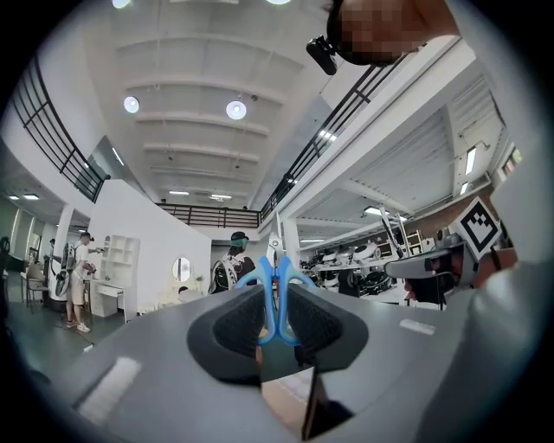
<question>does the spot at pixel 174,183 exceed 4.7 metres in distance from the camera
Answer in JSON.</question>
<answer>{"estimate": true}</answer>
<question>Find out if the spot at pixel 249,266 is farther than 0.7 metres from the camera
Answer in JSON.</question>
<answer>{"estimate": true}</answer>
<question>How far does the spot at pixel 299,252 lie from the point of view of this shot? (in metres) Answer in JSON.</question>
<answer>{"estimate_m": 2.85}</answer>
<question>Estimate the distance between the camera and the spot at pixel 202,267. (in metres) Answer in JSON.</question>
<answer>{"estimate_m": 2.82}</answer>
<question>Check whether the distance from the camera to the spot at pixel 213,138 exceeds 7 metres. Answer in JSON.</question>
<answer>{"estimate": false}</answer>
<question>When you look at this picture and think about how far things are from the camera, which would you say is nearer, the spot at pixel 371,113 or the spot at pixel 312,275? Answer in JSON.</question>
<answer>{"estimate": "spot at pixel 371,113"}</answer>
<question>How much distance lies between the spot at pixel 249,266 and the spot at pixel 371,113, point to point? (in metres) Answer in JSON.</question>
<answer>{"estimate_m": 2.25}</answer>
